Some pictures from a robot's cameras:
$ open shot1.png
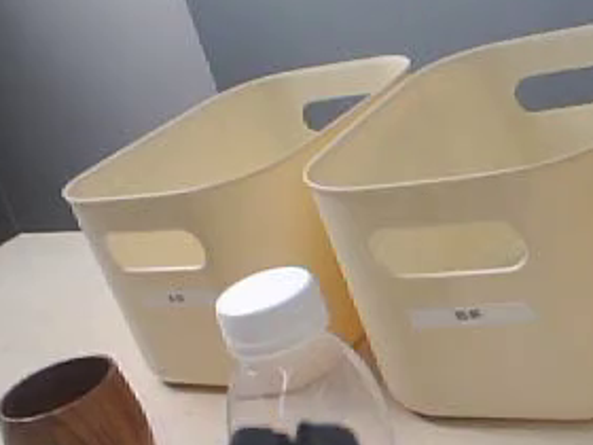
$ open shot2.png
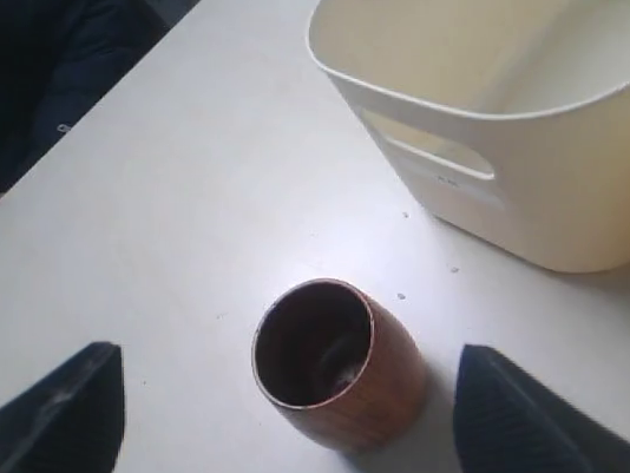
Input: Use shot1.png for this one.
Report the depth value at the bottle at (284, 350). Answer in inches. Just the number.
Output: 15.0
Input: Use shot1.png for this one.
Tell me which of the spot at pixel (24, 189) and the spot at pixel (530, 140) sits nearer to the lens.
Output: spot at pixel (530, 140)
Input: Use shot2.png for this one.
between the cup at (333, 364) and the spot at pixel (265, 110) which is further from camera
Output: spot at pixel (265, 110)
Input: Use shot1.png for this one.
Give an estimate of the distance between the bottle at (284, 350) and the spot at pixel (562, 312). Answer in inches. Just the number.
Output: 6.6
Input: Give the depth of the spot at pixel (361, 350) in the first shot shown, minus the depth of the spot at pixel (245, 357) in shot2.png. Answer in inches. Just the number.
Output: 10.7
